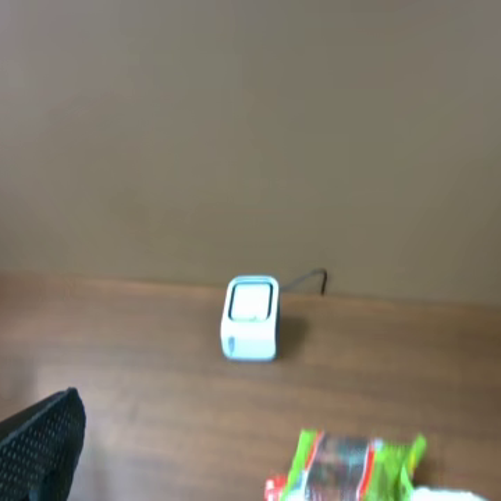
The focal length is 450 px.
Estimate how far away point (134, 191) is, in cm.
84.4
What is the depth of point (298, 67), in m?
0.666
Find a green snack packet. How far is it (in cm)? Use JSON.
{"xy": [347, 468], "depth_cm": 51.7}
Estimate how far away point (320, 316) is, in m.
0.835
